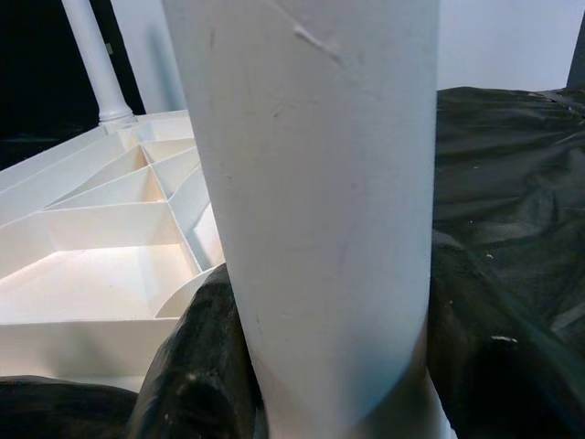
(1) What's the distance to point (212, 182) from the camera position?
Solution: That's 5.7 cm.
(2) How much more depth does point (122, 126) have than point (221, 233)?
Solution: Looks like 46.2 cm.
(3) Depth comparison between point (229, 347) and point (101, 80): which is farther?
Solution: Point (101, 80) sits farther back.
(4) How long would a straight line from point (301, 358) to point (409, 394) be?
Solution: Looks like 2.2 cm.
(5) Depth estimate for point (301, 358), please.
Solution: Approximately 6.2 cm.
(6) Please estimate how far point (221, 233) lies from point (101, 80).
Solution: About 59.9 cm.
